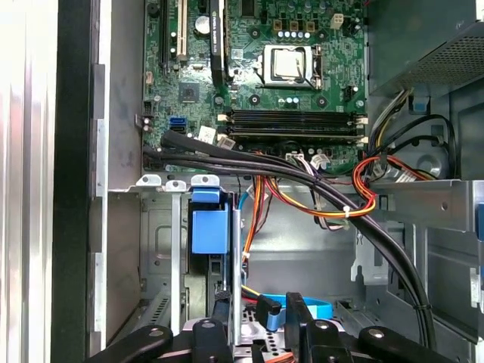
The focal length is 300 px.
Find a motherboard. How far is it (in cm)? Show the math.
Pixel: (262, 76)
Opposite edges: (144, 86), (364, 86)
Size in pixels = 364 - 144 = 220 px
Actual size ~ 24.4 cm
Distance from the camera = focal length * actual size / size in pixels = 300 * 24.4 / 220 = 33.3 cm
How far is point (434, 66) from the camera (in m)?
0.265
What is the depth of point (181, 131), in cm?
31.9
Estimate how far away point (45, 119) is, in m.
0.330
